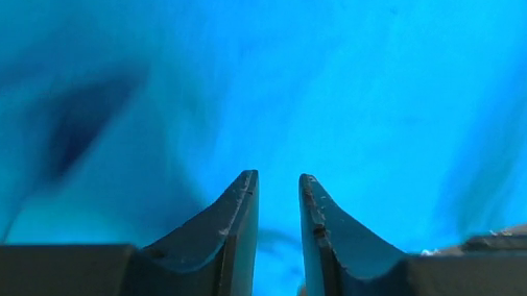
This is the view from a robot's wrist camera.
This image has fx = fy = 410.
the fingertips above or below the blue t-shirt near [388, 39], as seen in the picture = Below
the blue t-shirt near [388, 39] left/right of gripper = Right
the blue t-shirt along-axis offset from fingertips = 112 millimeters
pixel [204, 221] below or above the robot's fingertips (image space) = Below
